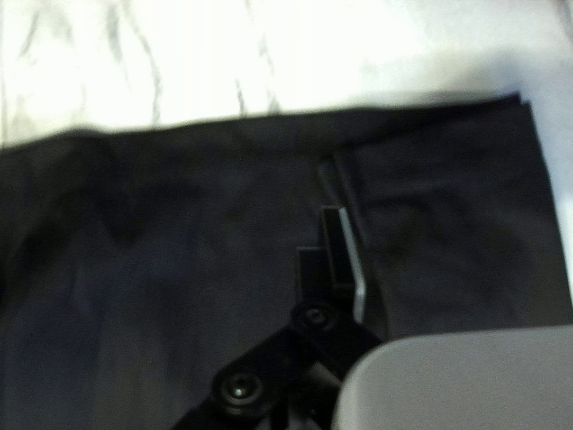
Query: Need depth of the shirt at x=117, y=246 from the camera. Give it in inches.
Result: ~8.3 in
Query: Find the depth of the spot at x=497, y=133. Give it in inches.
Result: ~10.0 in
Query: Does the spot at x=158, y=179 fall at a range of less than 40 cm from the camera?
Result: yes
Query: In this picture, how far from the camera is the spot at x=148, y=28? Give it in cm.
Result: ~23.3 cm
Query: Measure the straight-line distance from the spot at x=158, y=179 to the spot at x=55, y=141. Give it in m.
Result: ~0.046 m
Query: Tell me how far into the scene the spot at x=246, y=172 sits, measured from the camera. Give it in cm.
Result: ~22.8 cm
